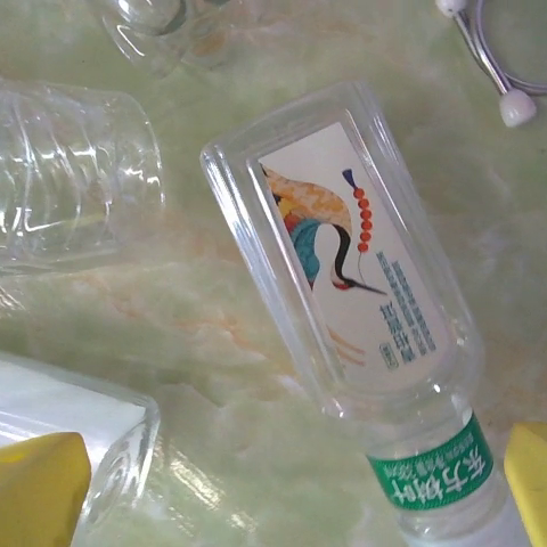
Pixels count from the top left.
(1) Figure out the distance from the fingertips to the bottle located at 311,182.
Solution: 71 millimeters
